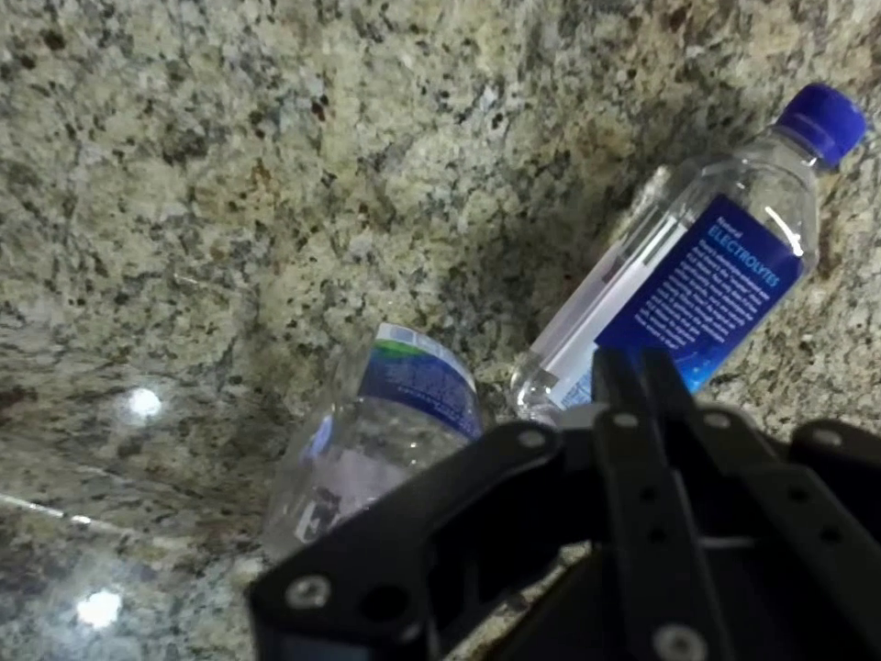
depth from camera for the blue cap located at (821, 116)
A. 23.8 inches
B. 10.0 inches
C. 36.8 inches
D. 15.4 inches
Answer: B. 10.0 inches
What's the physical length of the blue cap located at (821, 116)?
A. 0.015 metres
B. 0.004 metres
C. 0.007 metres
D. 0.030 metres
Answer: D. 0.030 metres
